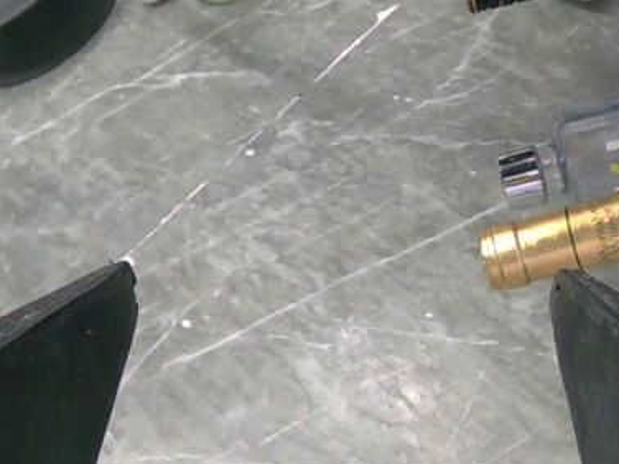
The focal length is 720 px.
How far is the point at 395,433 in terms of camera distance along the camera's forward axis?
0.425 metres

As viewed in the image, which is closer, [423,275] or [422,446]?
[422,446]

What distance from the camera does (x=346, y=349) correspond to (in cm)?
46.1

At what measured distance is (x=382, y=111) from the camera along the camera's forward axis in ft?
1.775

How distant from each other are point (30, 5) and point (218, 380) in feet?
1.296

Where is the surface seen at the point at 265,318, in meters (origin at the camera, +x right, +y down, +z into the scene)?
(-0.028, 0.058, 0.492)

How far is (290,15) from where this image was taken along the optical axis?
2.050ft

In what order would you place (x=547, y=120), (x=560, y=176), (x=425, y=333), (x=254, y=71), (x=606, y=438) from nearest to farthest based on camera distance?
(x=606, y=438), (x=560, y=176), (x=425, y=333), (x=547, y=120), (x=254, y=71)

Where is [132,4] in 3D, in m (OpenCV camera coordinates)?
(-0.173, -0.225, 0.709)

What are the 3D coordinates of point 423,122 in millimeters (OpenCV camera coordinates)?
(86, -81, 522)

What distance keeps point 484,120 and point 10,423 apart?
44.8cm

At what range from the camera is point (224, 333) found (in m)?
0.498

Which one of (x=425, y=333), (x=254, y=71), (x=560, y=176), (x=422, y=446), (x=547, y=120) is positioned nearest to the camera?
(x=560, y=176)

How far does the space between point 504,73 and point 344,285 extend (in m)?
0.200

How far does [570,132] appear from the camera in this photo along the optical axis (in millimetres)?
360

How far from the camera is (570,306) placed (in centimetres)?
13.2

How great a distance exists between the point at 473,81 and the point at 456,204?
0.106m

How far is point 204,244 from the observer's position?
0.540 meters

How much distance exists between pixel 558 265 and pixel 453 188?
20.2 cm

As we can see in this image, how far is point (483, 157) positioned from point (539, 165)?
11.1cm

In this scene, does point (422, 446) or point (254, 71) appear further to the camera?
point (254, 71)

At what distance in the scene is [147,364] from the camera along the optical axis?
0.508 metres

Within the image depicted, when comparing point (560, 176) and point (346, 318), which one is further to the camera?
point (346, 318)
